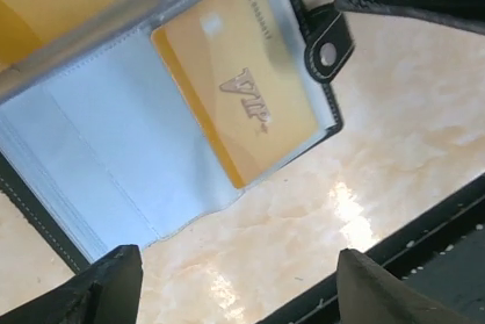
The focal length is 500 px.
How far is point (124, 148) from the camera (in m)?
0.224
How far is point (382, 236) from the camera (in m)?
0.317
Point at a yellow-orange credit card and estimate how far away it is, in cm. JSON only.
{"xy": [232, 64], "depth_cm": 22.3}
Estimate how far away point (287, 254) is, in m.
0.297
